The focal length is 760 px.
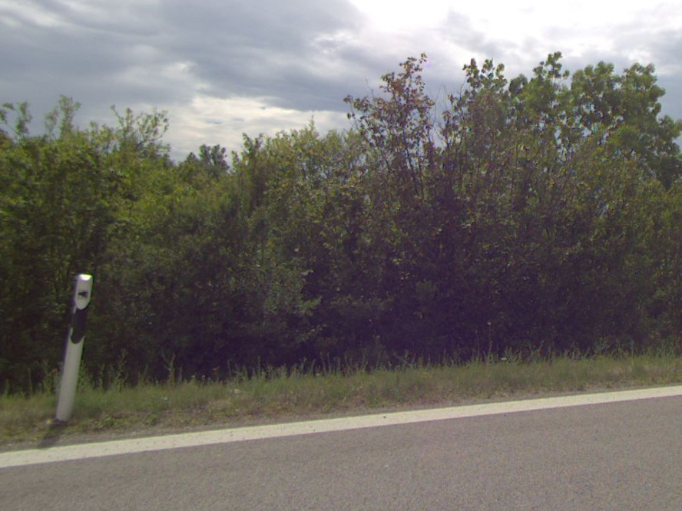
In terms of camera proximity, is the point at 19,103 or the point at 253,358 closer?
the point at 253,358

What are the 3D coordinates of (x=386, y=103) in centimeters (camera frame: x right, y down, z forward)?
(80, -248, 1280)

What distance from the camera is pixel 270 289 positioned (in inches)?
433

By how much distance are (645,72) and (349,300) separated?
1351 cm

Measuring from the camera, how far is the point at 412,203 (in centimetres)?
1283

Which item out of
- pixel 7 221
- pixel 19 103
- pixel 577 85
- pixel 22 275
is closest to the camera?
pixel 7 221

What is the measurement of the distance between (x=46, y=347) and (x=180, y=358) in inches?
70.2

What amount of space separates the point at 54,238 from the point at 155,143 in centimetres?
332

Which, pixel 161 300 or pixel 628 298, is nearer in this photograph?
pixel 161 300

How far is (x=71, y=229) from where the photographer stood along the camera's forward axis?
44.5ft

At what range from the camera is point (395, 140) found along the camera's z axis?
13006mm

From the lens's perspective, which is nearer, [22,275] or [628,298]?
[22,275]

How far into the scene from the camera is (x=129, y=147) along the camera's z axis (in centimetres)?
1442

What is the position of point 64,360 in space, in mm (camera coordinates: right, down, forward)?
(-3914, 1438, 11559)

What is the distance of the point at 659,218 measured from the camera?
15.8 m

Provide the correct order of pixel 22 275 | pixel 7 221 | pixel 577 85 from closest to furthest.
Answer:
pixel 7 221
pixel 22 275
pixel 577 85

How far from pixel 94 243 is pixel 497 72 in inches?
597

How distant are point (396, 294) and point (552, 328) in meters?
3.01

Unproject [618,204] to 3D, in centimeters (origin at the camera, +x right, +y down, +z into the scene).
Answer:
(509, -89, 1332)

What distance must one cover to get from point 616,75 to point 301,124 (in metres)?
10.0

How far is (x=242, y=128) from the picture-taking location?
16.4m

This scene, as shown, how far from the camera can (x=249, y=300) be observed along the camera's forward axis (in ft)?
37.9

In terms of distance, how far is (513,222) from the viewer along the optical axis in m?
13.7
